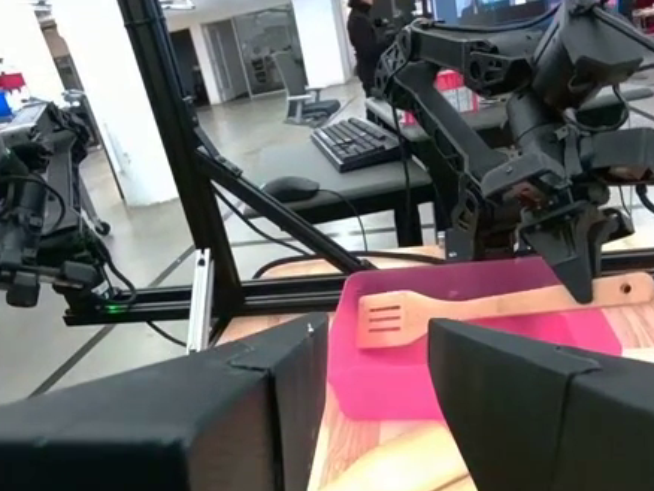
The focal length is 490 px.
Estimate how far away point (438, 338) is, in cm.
9.8
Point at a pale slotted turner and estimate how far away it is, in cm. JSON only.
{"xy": [396, 312], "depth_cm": 55.0}
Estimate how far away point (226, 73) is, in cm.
525.4
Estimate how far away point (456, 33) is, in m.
0.544
